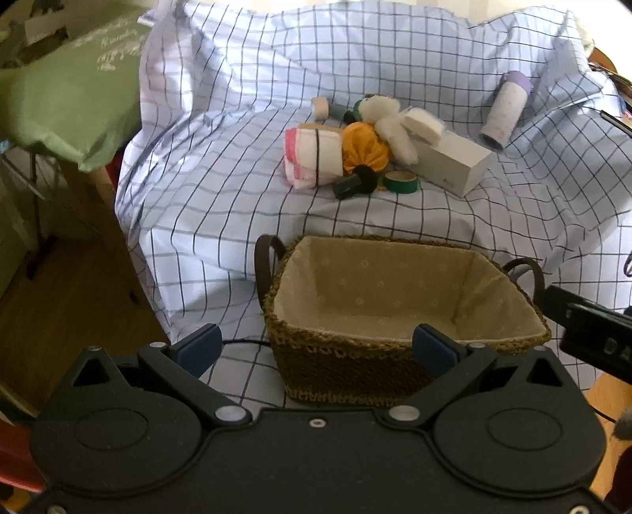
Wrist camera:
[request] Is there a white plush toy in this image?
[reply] Yes
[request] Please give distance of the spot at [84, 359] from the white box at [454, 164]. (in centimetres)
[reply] 40.4 centimetres
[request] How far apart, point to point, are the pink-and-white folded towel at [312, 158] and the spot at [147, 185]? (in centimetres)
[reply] 27.3 centimetres
